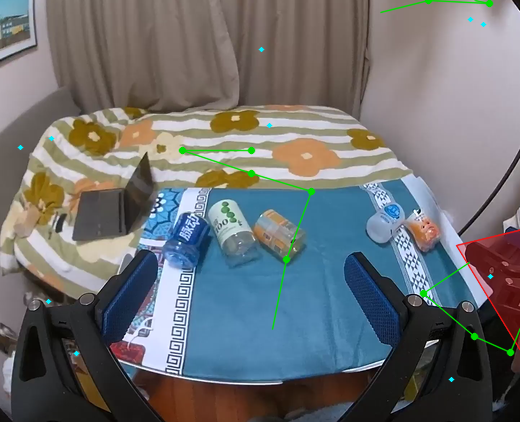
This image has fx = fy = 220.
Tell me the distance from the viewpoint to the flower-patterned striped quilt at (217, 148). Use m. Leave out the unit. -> 0.950
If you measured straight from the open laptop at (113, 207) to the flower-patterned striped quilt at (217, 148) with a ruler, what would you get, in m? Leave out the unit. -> 0.515
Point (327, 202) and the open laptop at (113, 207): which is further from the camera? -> open laptop at (113, 207)
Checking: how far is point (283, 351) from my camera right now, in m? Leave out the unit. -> 0.274
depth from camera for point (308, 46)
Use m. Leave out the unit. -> 1.118
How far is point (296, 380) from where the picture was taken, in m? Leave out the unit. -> 0.245
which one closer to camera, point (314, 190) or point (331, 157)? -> point (314, 190)
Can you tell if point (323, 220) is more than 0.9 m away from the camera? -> nope
